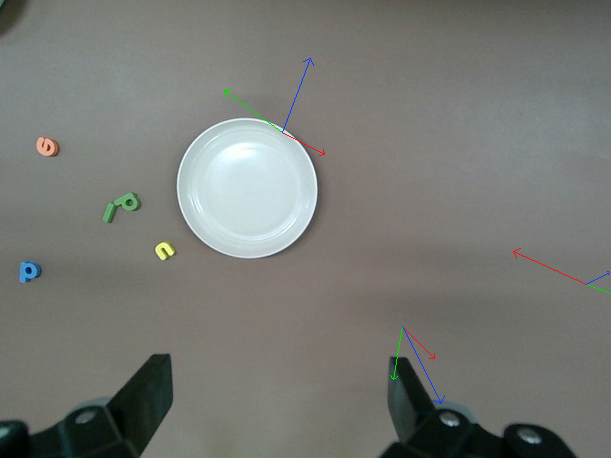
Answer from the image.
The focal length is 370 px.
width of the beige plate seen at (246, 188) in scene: 20.1 centimeters
